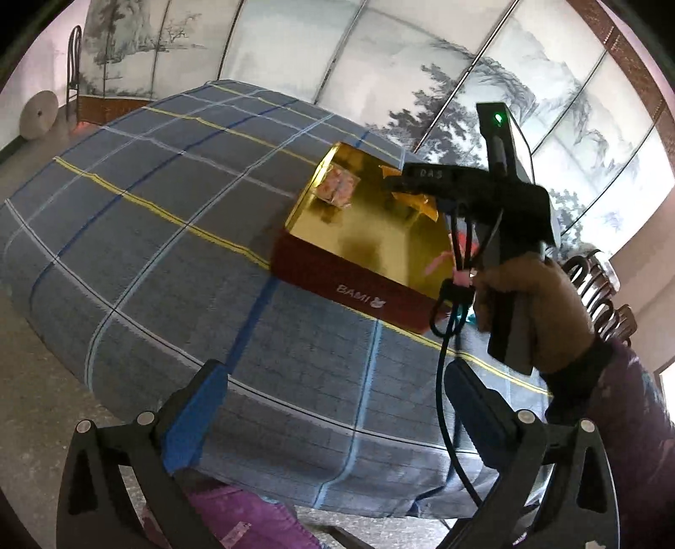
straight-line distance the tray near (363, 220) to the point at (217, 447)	11.6 inches.
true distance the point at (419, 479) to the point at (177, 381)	7.9 inches.
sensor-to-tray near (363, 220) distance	12.9 inches.
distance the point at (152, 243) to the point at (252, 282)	4.1 inches.
